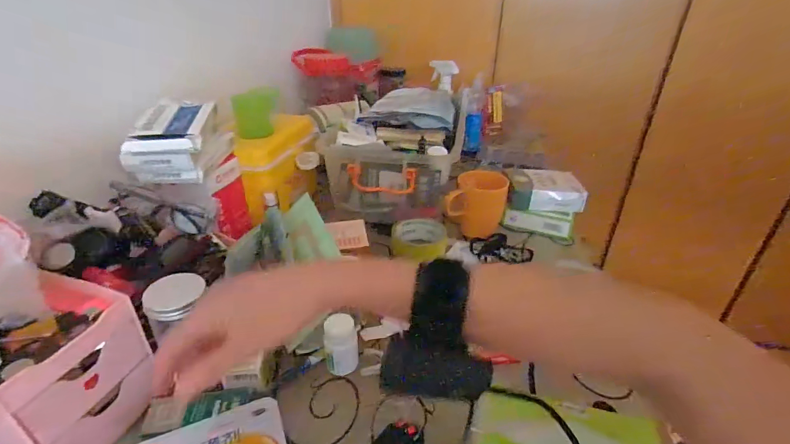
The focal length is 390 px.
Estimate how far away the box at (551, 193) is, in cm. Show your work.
Opposite edges: (509, 190), (588, 194)
Physical size ≈ 14.7 cm
Size in the image = √((588 - 509)² + (194 - 190)²) = 79 px
Depth = focal length · physical size / size in the image = 390 · 14.7 / 79 = 72.6 cm
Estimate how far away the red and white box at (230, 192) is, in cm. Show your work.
Opposite edges: (221, 163), (238, 238)
Physical size ≈ 12.2 cm
Size in the image = √((238 - 221)² + (238 - 163)²) = 77 px
Depth = focal length · physical size / size in the image = 390 · 12.2 / 77 = 61.8 cm
